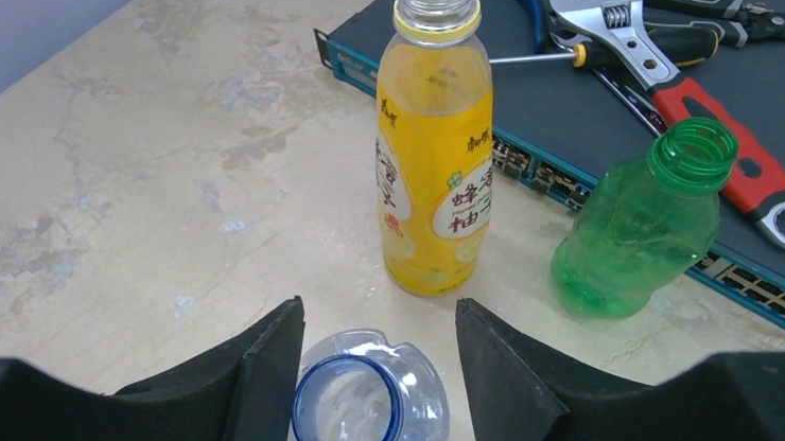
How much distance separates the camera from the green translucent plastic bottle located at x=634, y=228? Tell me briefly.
Maybe 21.8 centimeters.
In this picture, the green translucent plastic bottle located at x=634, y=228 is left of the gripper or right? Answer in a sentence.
I'd say right.
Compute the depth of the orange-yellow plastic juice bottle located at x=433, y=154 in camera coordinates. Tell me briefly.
19.7 centimeters, roughly.
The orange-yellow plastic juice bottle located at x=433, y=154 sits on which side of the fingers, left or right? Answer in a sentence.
The answer is right.
